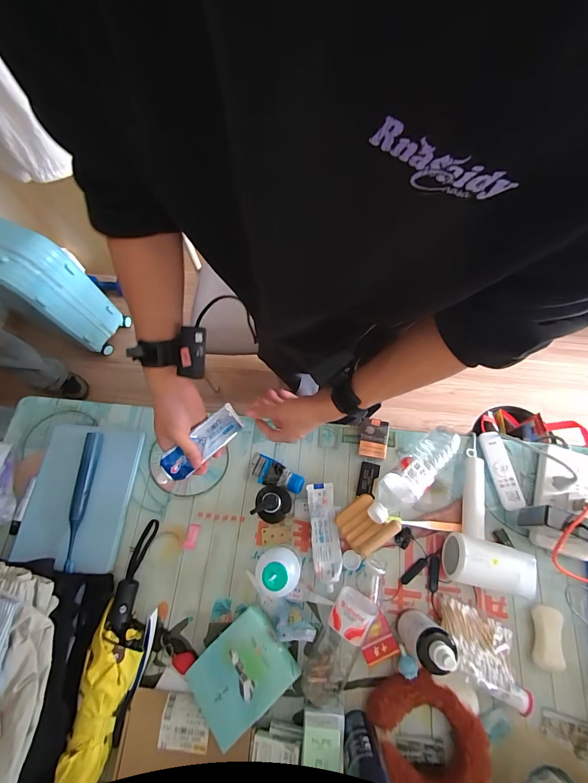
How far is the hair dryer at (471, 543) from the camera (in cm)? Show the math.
Edge pixels: (474, 441), (473, 587)
Actual span across the line of sight ≈ 25.8 cm
Span in pixels = √((474 − 473)² + (587 − 441)²) = 146 px
Focal length ≈ 350 px
Depth = focal length × actual span ÷ span in pixels = 350 × 25.8 ÷ 146 = 61.8 cm
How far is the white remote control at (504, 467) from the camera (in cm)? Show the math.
Edge pixels: (487, 432), (516, 510)
Actual span across the line of sight ≈ 15.9 cm
Span in pixels = √((516 − 487)² + (510 − 432)²) = 83 px
Depth = focal length × actual span ÷ span in pixels = 350 × 15.9 ÷ 83 = 67.0 cm
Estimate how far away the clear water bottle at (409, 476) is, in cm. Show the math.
Edge pixels: (371, 518), (456, 433)
Actual span across the line of sight ≈ 21.8 cm
Span in pixels = √((456 − 371)² + (518 − 433)²) = 120 px
Depth = focal length × actual span ÷ span in pixels = 350 × 21.8 ÷ 120 = 63.6 cm
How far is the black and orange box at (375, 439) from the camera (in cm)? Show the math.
Edge pixels: (373, 418), (373, 459)
Actual span across the line of sight ≈ 8.3 cm
Span in pixels = 459 − 418 = 41 px
Depth = focal length × actual span ÷ span in pixels = 350 × 8.3 ÷ 41 = 70.9 cm
